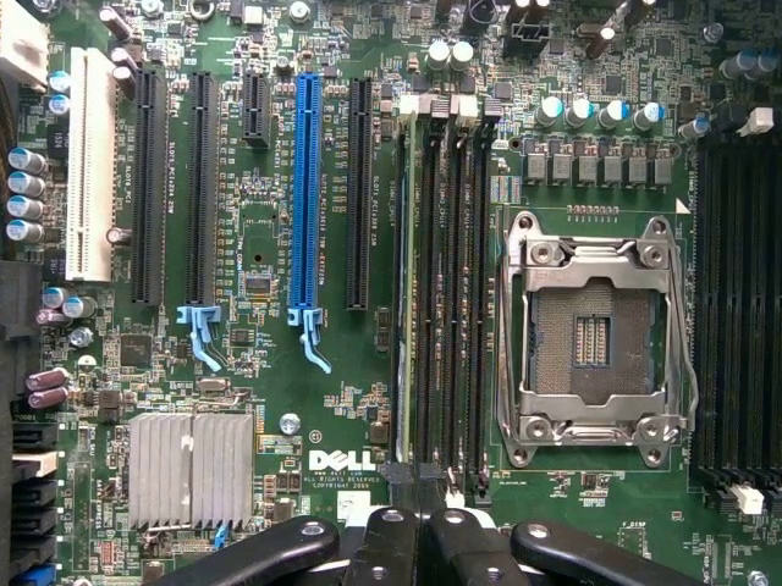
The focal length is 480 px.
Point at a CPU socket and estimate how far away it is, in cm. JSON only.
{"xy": [590, 320], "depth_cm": 19.5}
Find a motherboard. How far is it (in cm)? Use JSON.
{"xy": [335, 250], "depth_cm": 19.4}
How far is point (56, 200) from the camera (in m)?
0.19
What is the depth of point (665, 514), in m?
0.20
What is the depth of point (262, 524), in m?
0.19
